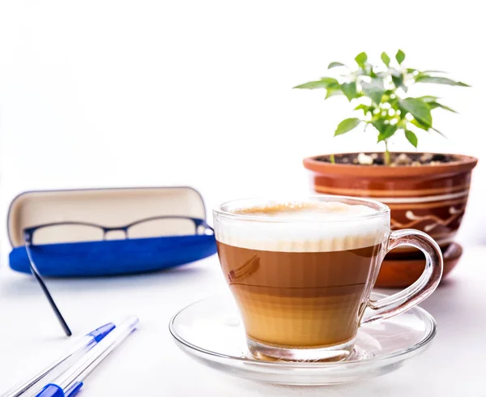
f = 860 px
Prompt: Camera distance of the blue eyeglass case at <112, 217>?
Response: 0.692 m

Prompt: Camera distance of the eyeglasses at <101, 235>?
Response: 0.687 m

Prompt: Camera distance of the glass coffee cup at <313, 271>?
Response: 0.464 m

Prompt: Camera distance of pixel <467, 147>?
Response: 0.792 m

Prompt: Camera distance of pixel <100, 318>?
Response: 0.559 m

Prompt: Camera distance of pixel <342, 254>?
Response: 0.465 m

